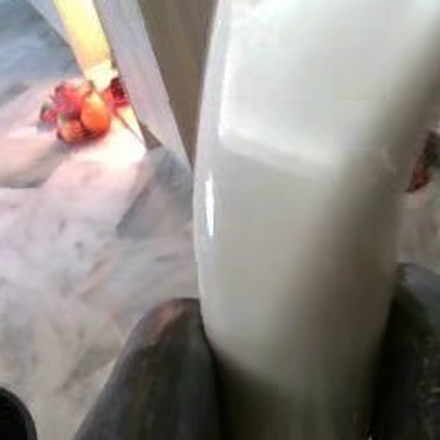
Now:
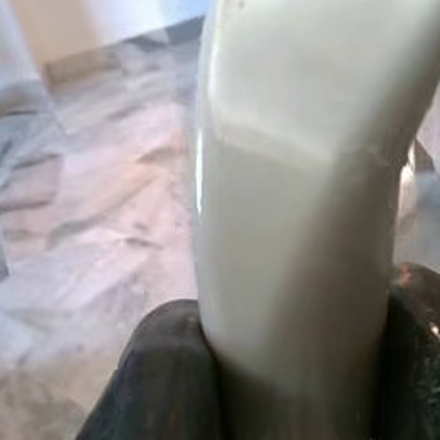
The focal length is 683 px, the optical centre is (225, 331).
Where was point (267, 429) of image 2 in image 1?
on the gripper
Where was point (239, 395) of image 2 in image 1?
on the gripper
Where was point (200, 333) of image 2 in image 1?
on the gripper
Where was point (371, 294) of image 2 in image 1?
on the gripper
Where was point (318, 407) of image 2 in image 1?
on the gripper
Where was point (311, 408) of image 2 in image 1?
on the gripper
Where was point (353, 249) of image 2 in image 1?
on the gripper
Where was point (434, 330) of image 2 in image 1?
on the gripper
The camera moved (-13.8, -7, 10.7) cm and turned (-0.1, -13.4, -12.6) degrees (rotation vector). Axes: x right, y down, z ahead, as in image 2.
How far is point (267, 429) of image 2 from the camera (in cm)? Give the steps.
Match in image 1: it moves with the camera, so can't triangulate
Estimated depth ≈ 8.1 cm
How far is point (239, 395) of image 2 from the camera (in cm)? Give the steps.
Match in image 1: it moves with the camera, so can't triangulate
Estimated depth ≈ 8.0 cm
